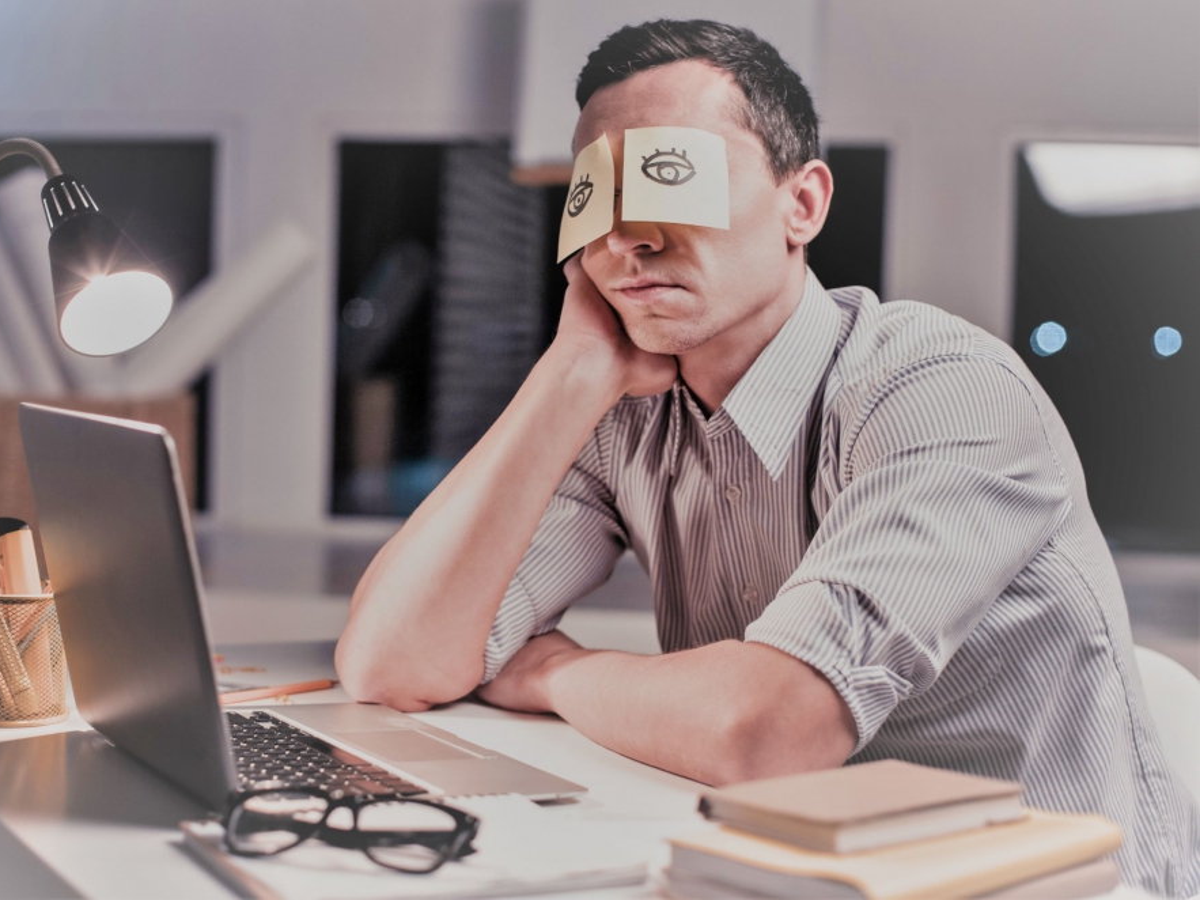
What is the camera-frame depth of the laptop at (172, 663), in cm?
83.3
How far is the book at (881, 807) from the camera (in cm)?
62.5
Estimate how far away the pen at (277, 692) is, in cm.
111.3
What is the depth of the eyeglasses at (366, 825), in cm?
69.5
